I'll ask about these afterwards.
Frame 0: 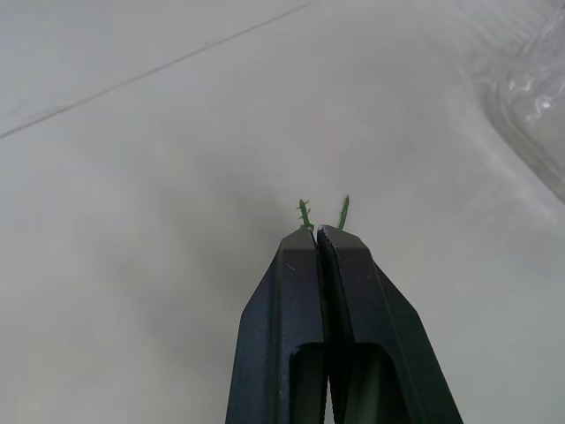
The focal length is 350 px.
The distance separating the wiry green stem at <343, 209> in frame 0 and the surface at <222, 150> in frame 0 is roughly 2.6 inches.
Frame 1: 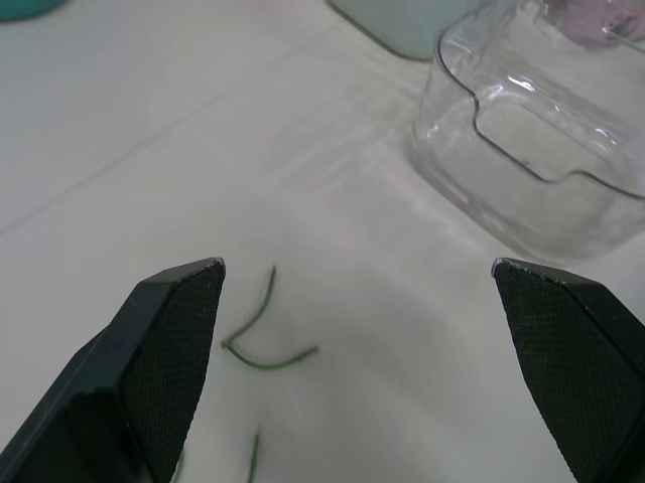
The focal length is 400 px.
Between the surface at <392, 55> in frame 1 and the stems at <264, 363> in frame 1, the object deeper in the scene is the surface at <392, 55> in frame 1.
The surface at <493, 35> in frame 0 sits 9.7 inches from the camera.
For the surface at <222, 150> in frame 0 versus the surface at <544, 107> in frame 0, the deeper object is the surface at <544, 107> in frame 0.
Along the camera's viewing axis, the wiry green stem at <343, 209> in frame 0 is 6.5 inches out.
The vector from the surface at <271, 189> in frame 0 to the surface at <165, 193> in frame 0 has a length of 1.9 inches.
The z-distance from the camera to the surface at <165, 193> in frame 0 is 6.1 inches.
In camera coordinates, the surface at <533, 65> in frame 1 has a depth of 12.6 inches.
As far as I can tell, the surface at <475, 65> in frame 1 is 12.3 inches from the camera.
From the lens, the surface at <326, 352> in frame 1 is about 7.5 inches away.
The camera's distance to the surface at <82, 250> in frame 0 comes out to 5.5 inches.
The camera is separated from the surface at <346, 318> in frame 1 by 7.9 inches.
